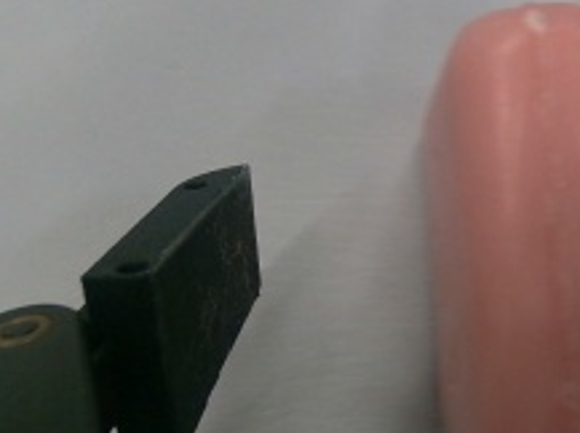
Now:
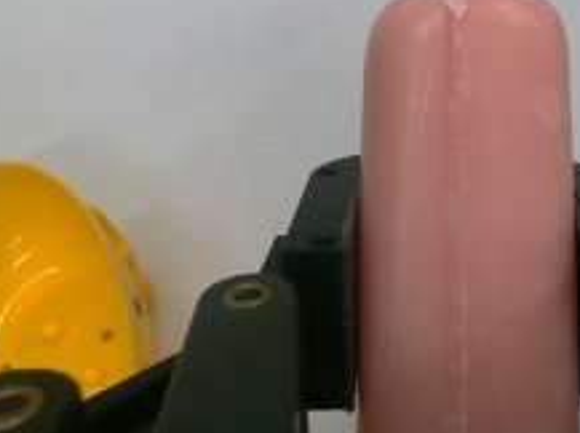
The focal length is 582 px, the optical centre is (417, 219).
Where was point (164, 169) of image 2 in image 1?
out of view
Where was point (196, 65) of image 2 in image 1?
out of view
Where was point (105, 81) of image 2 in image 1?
out of view
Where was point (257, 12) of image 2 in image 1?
out of view
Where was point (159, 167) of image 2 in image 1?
out of view
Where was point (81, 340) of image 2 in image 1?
out of view
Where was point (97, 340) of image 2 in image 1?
out of view
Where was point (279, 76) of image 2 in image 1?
out of view
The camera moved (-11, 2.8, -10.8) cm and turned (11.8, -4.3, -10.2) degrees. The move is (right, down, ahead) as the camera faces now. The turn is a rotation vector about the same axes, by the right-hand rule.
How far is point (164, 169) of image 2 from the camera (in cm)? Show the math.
Same point in image 1: out of view, so can't triangulate
Depth: about 23.3 cm
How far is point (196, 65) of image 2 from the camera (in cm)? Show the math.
Same point in image 1: out of view, so can't triangulate
Depth: about 25.0 cm
